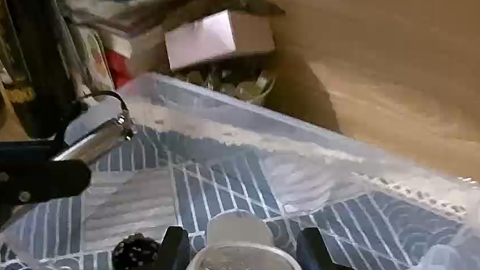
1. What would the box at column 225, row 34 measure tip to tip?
9.5 cm.
